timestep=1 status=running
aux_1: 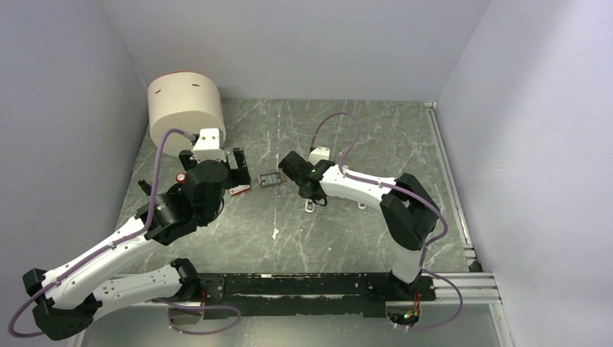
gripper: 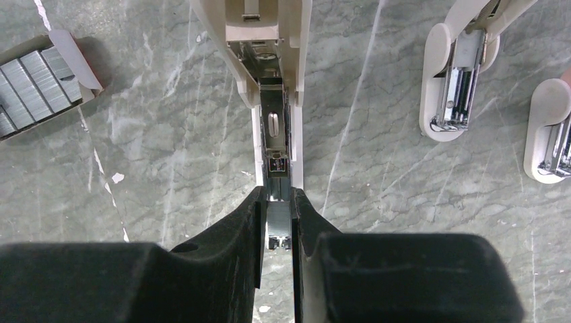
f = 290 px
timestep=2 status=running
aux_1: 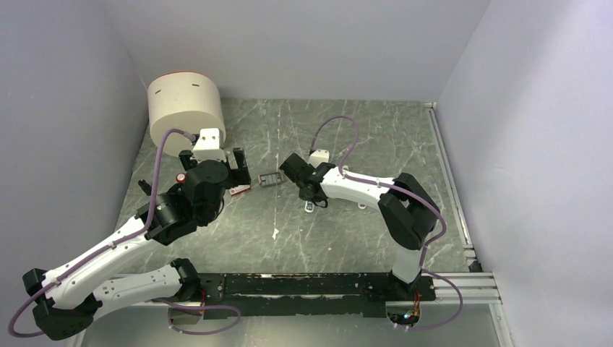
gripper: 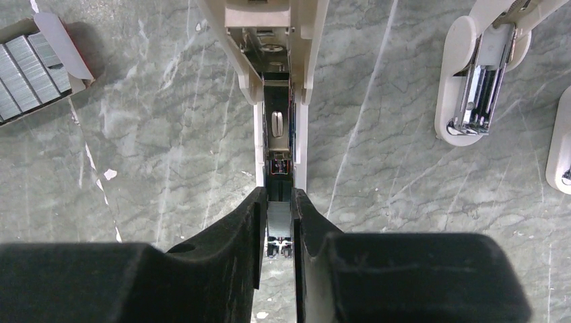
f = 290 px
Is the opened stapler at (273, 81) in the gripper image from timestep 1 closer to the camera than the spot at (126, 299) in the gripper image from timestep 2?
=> no
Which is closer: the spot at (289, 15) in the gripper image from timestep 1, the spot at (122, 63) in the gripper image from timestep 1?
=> the spot at (289, 15) in the gripper image from timestep 1
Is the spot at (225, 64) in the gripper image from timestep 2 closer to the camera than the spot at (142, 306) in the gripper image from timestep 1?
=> no
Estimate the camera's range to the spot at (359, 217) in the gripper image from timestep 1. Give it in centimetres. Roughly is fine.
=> 20 cm
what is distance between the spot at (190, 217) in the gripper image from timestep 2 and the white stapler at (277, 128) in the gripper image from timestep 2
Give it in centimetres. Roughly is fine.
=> 10 cm
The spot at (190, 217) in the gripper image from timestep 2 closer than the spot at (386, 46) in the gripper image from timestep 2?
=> no
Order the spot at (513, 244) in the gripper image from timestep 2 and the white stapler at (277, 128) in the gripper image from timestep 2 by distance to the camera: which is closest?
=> the white stapler at (277, 128) in the gripper image from timestep 2
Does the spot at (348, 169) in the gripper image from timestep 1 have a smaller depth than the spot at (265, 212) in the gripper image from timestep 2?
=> no
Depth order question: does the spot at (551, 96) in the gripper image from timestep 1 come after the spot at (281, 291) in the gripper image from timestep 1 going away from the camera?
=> no
